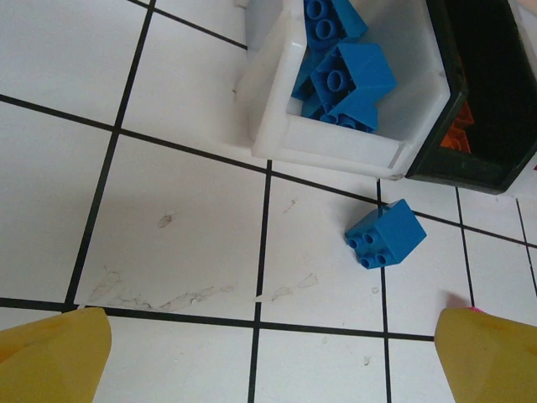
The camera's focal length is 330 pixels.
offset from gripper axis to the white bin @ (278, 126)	Right by 0.2 in, then up by 1.1 in.
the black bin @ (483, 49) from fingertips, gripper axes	Right by 7.9 in, then up by 2.5 in, then forward by 10.8 in.
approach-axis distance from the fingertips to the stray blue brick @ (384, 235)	4.7 in.
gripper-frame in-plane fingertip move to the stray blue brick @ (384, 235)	Right by 3.0 in, then down by 1.7 in.
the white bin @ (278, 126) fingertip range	4.9 in.
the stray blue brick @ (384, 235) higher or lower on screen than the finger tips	Higher.
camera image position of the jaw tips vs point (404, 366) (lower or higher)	Higher.
